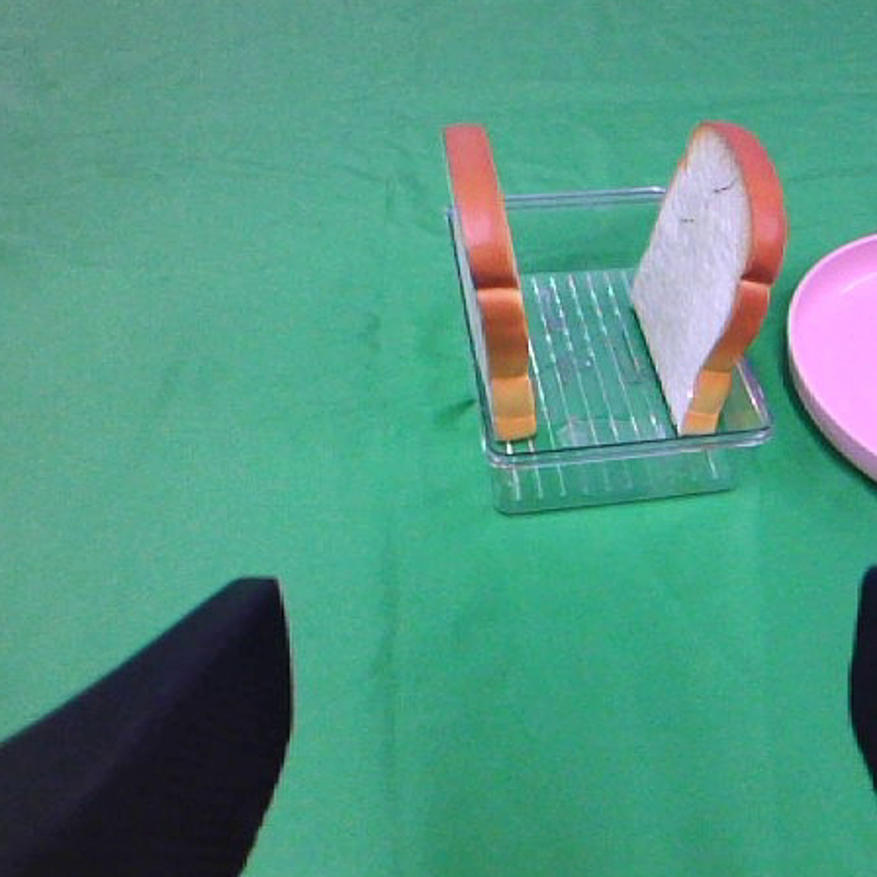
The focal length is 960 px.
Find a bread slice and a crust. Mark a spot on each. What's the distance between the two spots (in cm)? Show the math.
Bread slice: at (709, 271), depth ~ 45.6 cm
Crust: at (770, 224), depth ~ 41.2 cm
Gap in the image plane ~ 2.4 cm
Depth gap = 45.6 - 41.2 = 4.4 cm
Straight-line distance = sqrt(gap in the image plane**2 + depth gap**2) = sqrt(2.4**2 + 4.4**2) = 5.0 cm
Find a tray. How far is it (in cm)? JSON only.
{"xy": [603, 447], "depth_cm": 42.4}
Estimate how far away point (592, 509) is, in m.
0.459
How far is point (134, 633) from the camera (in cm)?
39.9
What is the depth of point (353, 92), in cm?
69.4
